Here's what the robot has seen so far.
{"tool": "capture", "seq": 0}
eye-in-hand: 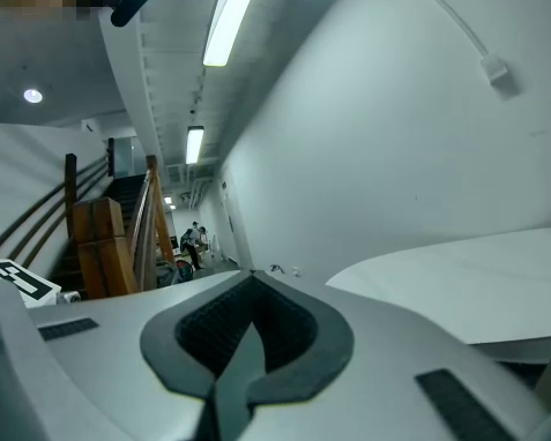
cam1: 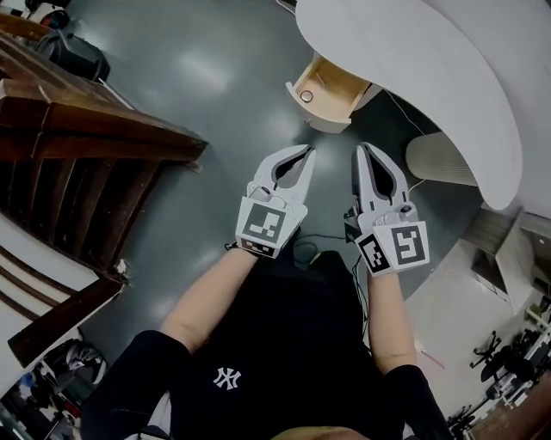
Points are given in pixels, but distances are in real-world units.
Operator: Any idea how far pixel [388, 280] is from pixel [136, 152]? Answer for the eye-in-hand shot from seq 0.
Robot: roughly 7.77 metres
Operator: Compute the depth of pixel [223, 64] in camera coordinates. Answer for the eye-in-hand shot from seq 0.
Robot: roughly 0.93 metres
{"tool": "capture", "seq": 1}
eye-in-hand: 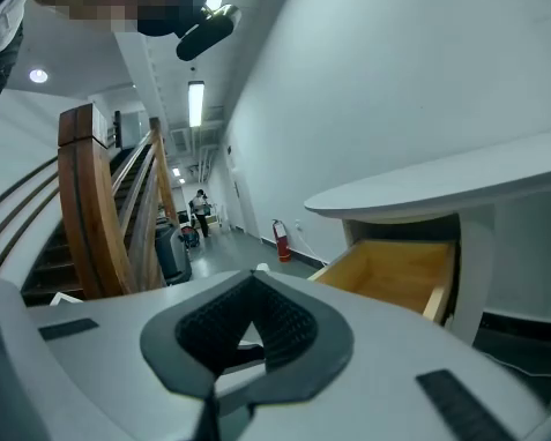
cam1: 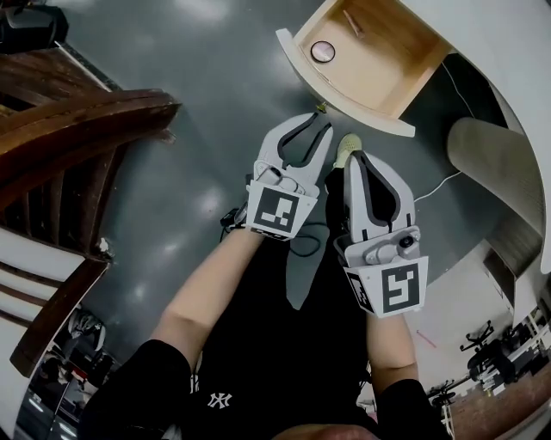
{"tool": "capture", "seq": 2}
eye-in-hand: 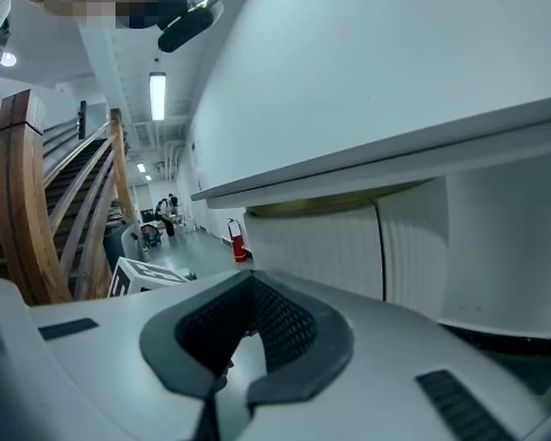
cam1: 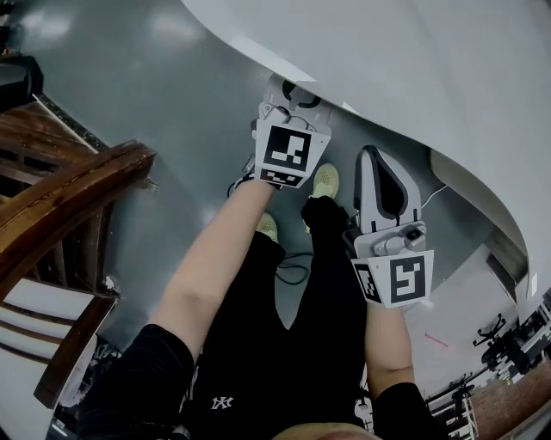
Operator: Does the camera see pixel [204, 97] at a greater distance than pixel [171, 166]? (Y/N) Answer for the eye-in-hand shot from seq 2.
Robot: N
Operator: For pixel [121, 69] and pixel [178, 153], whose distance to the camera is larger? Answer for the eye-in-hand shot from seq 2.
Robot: pixel [178, 153]
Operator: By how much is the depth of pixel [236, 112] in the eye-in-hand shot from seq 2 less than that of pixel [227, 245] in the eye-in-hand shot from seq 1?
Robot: 1.97 metres
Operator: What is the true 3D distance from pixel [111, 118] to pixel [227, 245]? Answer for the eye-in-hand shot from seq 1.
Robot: roughly 4.69 metres
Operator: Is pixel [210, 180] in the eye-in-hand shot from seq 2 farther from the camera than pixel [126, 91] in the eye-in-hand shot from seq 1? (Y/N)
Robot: N
